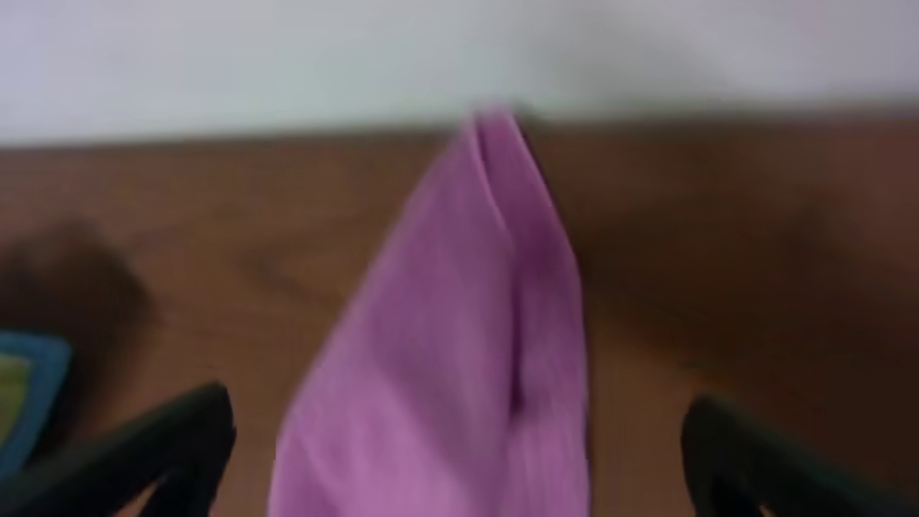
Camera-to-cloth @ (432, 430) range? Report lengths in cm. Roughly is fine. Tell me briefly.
Depth: 26cm.

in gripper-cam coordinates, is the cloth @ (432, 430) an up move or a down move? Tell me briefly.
Down.

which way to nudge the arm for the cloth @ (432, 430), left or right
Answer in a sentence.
It's left for the cloth @ (432, 430).

